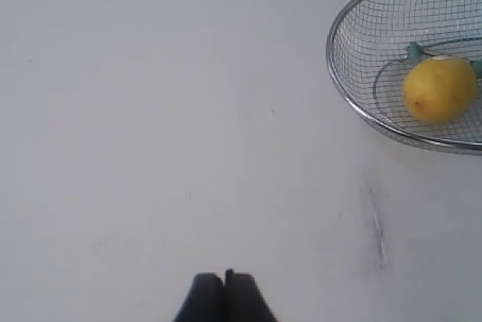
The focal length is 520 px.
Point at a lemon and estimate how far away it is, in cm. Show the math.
Position in the image: (441, 88)
Edges: (440, 57), (440, 122)
Size in pixels = 122 − 57 = 65 px
Physical size ≈ 5.5 cm
Depth = focal length × physical size ÷ size in pixels = 520 × 5.5 ÷ 65 = 44.0 cm
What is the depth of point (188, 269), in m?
0.434
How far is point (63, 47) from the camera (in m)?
0.583
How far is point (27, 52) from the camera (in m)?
0.583
